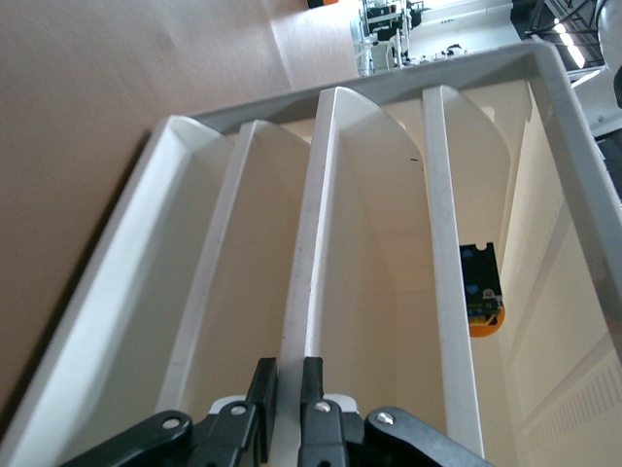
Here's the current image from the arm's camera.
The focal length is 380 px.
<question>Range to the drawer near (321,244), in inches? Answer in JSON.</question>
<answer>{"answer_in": 7.5}</answer>
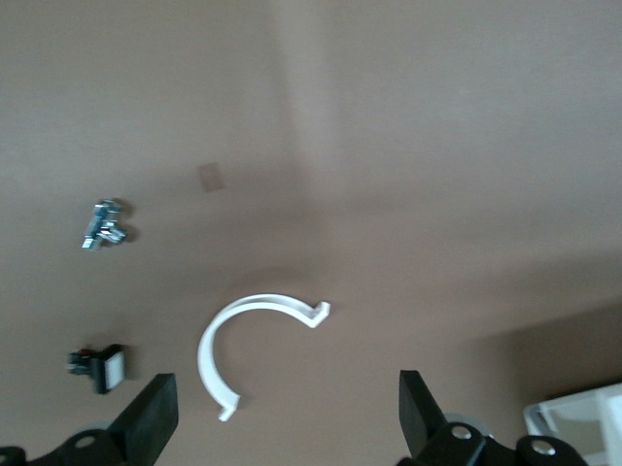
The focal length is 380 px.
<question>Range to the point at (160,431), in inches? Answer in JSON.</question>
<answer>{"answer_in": 5.3}</answer>
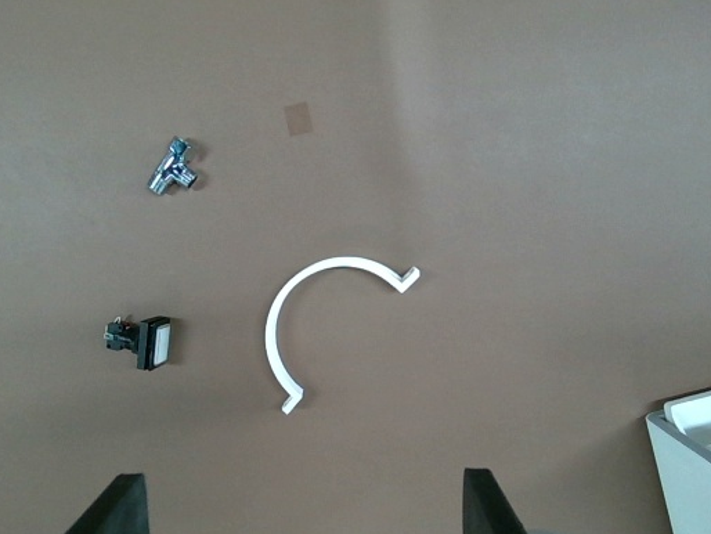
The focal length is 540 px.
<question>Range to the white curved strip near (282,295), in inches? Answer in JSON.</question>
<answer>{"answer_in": 21.4}</answer>
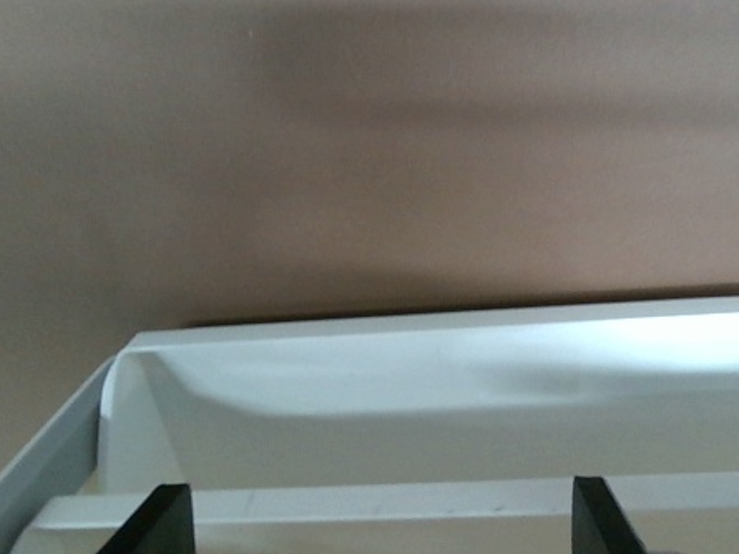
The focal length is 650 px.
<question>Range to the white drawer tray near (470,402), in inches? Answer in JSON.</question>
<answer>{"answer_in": 9.6}</answer>
